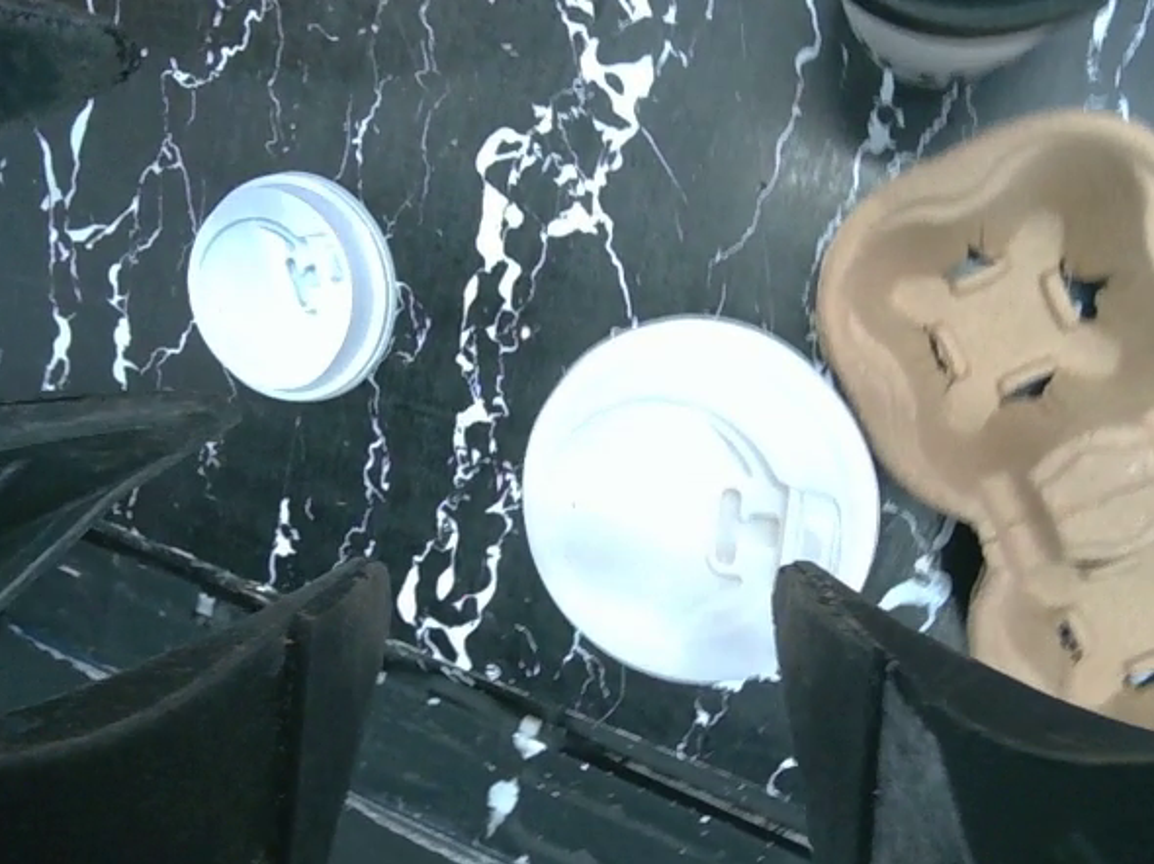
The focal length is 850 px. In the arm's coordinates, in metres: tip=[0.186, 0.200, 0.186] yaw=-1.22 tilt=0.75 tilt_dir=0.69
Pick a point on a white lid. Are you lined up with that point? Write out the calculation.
White lid: pixel (699, 499)
Going straight down, the gripper lands at: (653, 512)
Error right in the image: about 0.011 m
Error up in the image: about 0.003 m
Image right, in the arm's axes = (cos(yaw), sin(yaw)) = (cos(-1.22), sin(-1.22)) = (0.344, -0.939)
Image up, in the arm's axes = (-sin(yaw), cos(yaw)) = (0.939, 0.344)
Move = error right * image right + error up * image up = 0.011 * (0.344, -0.939) + 0.003 * (0.939, 0.344) = (0.007, -0.009) m
Target = tip + move = (0.186, 0.200) + (0.007, -0.009) = (0.193, 0.191) m
Distance to move = sqrt(0.007^2 + (-0.009)^2) = 0.011 m
Lined up (within 0.02 m)? 0.011 < 0.02, so yes
